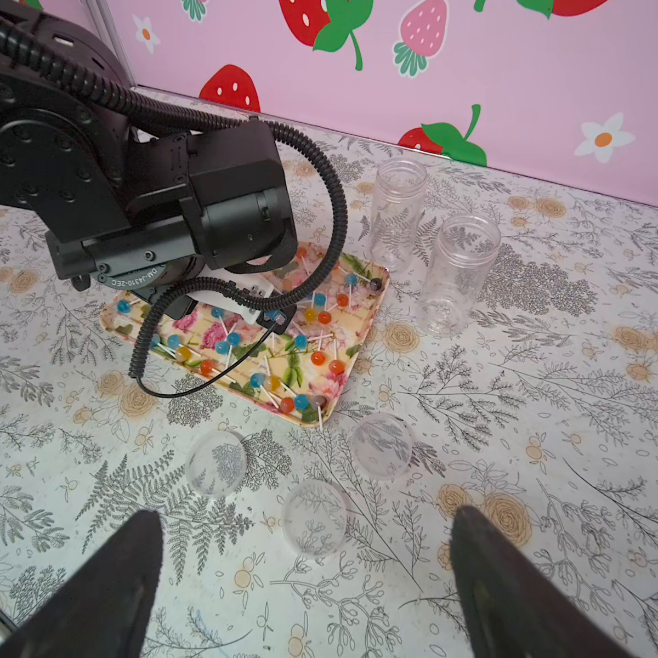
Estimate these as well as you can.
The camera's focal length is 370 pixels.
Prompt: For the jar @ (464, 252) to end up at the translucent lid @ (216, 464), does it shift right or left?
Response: left

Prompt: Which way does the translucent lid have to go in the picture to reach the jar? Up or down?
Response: up

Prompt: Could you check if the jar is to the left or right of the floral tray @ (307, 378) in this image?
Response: right

